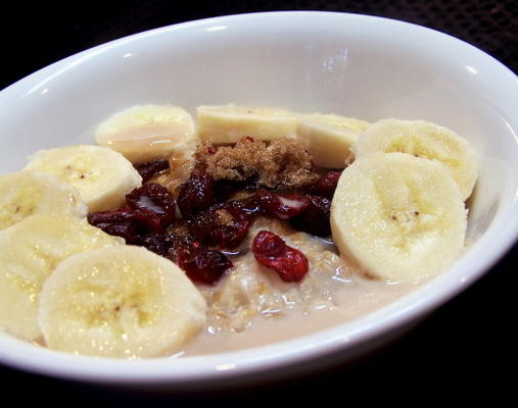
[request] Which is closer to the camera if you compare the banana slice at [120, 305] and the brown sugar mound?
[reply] banana slice
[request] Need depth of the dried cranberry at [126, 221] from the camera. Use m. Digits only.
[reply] 0.198
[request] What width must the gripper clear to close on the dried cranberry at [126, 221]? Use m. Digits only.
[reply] 0.008
